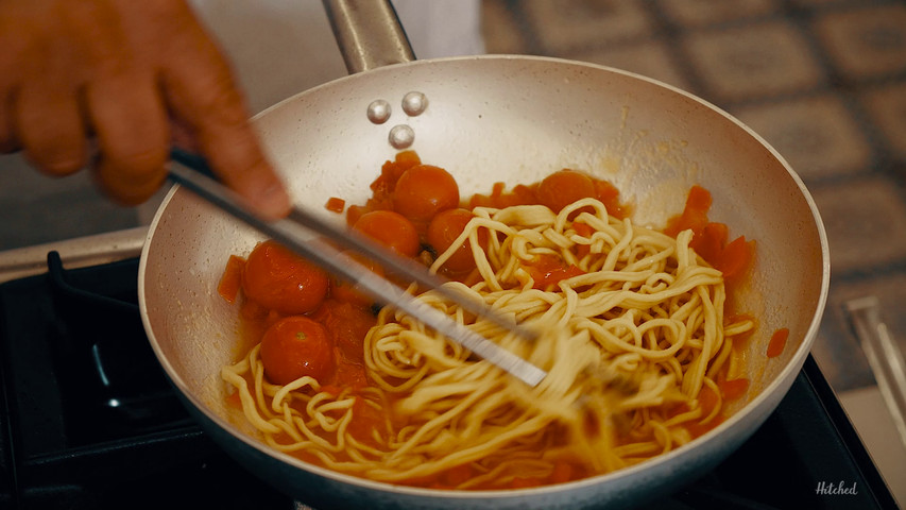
the metal tongs distance to camera (cm): 44.8
